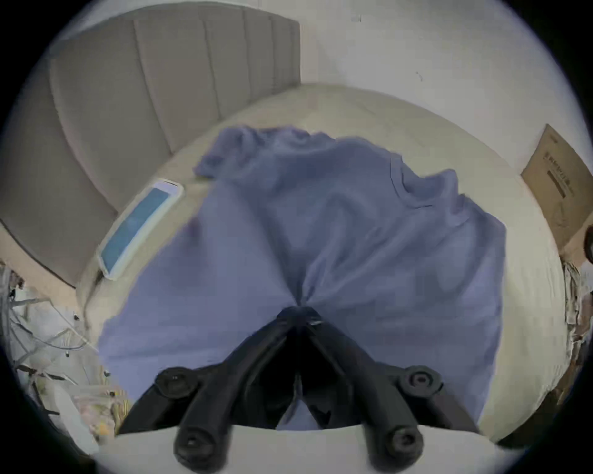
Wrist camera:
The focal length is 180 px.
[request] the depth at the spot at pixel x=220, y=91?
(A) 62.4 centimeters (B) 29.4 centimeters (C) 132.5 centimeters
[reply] B
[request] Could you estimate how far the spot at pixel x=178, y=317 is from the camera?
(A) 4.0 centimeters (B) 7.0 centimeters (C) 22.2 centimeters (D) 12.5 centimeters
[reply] D
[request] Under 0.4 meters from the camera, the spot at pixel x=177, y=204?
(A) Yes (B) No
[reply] A
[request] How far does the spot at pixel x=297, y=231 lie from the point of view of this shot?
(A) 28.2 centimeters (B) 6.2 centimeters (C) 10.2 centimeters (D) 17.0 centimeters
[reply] D
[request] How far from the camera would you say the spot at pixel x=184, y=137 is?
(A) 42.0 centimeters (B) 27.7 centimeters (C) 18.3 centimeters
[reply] B
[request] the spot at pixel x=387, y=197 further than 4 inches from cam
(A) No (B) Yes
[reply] B
